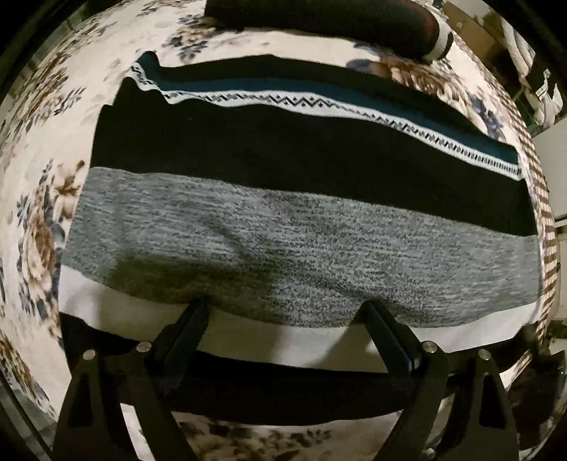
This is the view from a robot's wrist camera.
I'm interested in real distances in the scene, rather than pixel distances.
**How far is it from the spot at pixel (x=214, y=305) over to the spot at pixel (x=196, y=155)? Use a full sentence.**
The real-world distance between the spot at pixel (x=214, y=305) and the spot at pixel (x=196, y=155) is approximately 86 mm.

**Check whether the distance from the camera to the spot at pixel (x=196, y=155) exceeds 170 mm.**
No.

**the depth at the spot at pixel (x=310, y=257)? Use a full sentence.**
From the lens, the spot at pixel (x=310, y=257) is about 110 mm away.

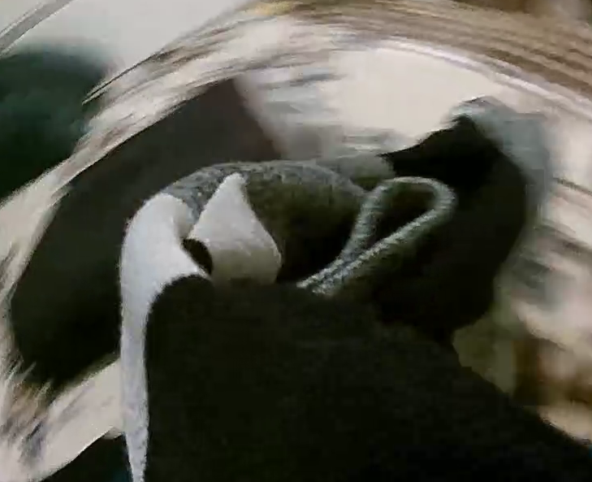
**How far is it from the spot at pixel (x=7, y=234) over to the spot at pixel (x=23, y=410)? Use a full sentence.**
The real-world distance between the spot at pixel (x=7, y=234) and the spot at pixel (x=23, y=410) is approximately 258 mm.

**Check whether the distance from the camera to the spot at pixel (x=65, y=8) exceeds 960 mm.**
Yes.

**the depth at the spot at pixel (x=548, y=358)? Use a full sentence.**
From the lens, the spot at pixel (x=548, y=358) is about 125 mm away.

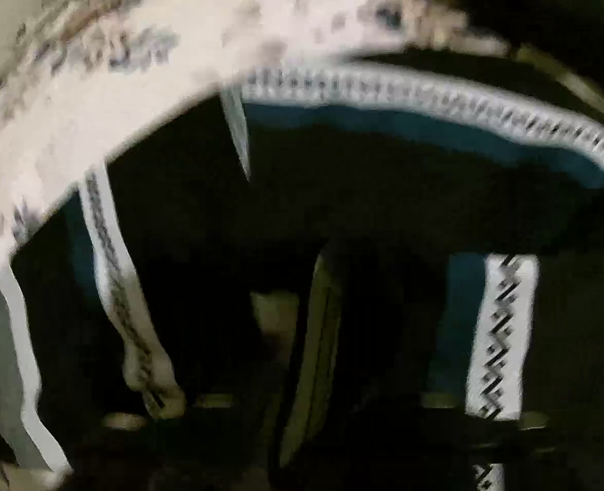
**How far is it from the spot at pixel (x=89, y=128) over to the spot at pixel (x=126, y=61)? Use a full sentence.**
The real-world distance between the spot at pixel (x=89, y=128) and the spot at pixel (x=126, y=61) is approximately 76 mm.

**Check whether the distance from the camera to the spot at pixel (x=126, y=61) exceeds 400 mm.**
No.

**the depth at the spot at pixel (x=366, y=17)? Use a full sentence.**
From the lens, the spot at pixel (x=366, y=17) is about 182 mm away.

